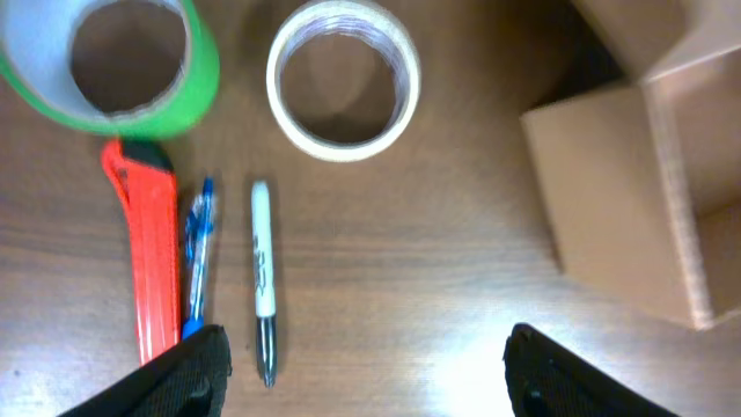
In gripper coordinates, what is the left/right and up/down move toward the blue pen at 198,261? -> left 4.2 in, then down 2.3 in
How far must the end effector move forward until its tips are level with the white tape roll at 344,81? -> 7.3 in
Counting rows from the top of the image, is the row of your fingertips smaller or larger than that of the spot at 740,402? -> smaller
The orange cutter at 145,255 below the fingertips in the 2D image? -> no
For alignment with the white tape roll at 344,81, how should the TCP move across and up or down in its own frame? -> left 0.7 in, then up 1.6 in
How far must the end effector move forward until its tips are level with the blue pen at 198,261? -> 4.9 in
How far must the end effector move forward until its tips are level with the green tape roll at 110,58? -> 6.5 in
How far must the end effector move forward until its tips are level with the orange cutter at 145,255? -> 4.6 in
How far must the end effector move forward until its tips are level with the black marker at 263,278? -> 4.9 in
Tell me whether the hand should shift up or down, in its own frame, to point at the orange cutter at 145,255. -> down
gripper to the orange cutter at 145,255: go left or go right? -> left
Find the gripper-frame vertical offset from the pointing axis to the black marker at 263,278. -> down 2.8 in
